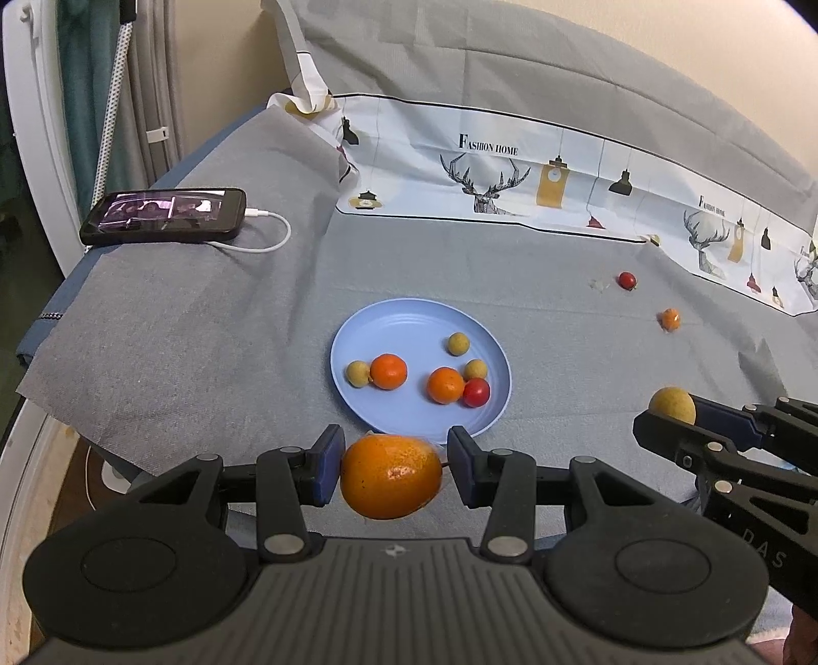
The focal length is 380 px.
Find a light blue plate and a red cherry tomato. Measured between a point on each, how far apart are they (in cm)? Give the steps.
Light blue plate: at (413, 329), depth: about 46.1 cm
Red cherry tomato: at (475, 393), depth: about 38.9 cm
Difference across the image: about 9.3 cm
Depth difference = 46.1 - 38.9 = 7.2 cm
Distance = sqrt(difference across the image^2 + depth difference^2) = sqrt(9.3^2 + 7.2^2) = 11.8 cm
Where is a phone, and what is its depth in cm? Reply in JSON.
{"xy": [152, 216], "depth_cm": 28.0}
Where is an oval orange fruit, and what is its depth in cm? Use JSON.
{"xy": [390, 477], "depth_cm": 11.9}
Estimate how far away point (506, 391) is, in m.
0.398
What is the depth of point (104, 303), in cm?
21.8
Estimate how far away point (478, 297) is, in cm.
53.3
